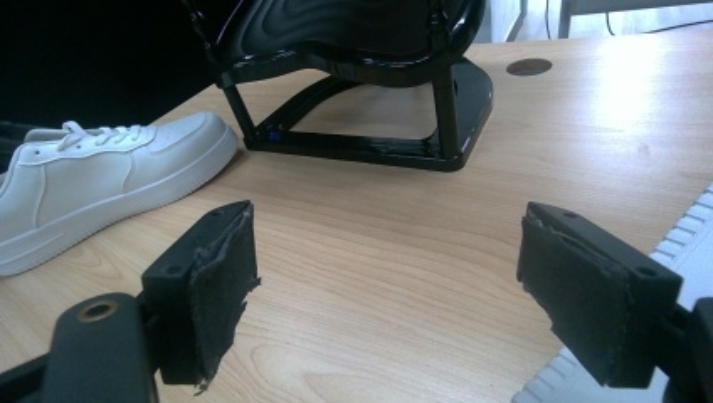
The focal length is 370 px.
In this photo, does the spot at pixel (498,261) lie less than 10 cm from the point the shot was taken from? No
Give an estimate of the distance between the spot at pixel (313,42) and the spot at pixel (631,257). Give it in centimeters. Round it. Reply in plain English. A string stretched from the spot at pixel (313,42) to the spot at pixel (631,257) would measure 30 cm.
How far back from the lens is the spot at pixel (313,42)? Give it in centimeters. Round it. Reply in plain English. The spot at pixel (313,42) lies at roughly 32 cm from the camera.
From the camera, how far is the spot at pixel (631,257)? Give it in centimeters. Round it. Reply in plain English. From the viewpoint of this photo, the spot at pixel (631,257) is 7 cm away.
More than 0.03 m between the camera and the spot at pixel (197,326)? Yes
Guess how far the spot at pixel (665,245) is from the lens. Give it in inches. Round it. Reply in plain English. The spot at pixel (665,245) lies at roughly 5 in from the camera.
